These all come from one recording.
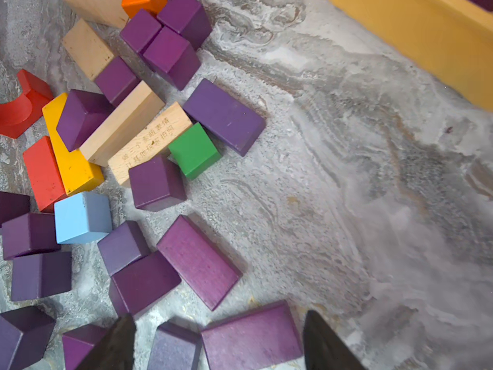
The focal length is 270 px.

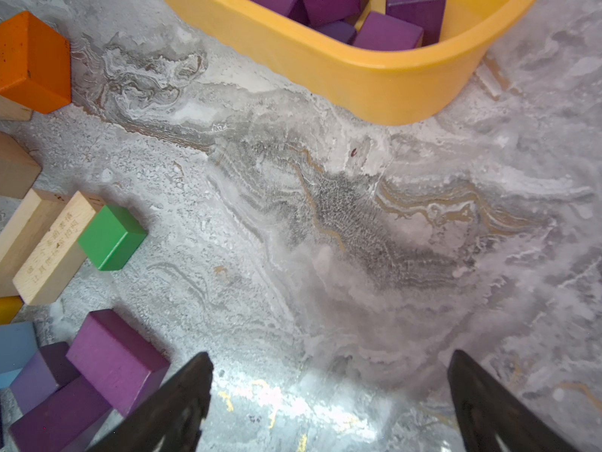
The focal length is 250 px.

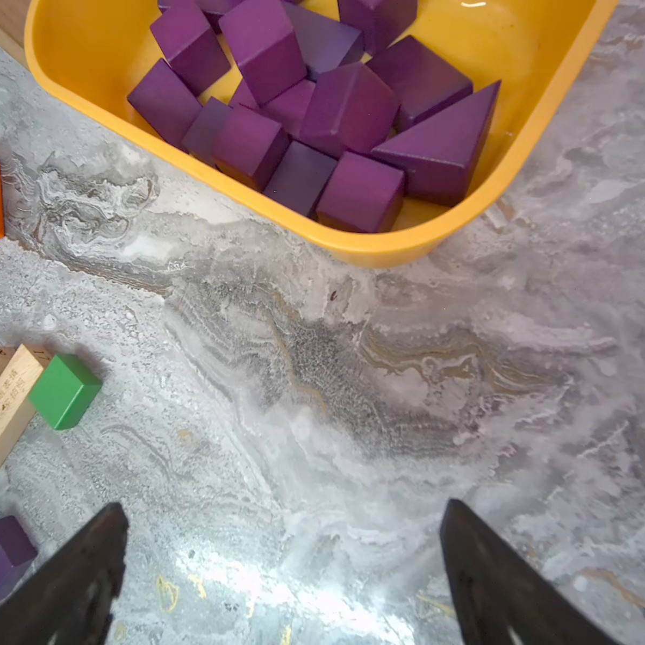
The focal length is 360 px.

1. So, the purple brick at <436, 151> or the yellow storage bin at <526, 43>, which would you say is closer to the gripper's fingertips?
the purple brick
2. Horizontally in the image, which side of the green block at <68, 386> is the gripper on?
right
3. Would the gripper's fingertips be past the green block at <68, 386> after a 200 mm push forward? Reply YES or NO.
YES
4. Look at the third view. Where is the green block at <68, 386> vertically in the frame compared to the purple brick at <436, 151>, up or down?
down
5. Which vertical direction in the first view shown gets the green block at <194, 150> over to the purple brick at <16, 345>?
down
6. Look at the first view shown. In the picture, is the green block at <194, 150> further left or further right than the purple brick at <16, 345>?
right
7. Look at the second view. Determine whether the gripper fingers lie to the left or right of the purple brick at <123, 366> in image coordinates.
right
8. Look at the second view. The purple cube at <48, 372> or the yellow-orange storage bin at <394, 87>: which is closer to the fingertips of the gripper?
the yellow-orange storage bin
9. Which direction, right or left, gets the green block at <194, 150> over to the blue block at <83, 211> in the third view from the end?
left
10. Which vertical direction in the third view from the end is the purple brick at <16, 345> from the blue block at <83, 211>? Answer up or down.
down
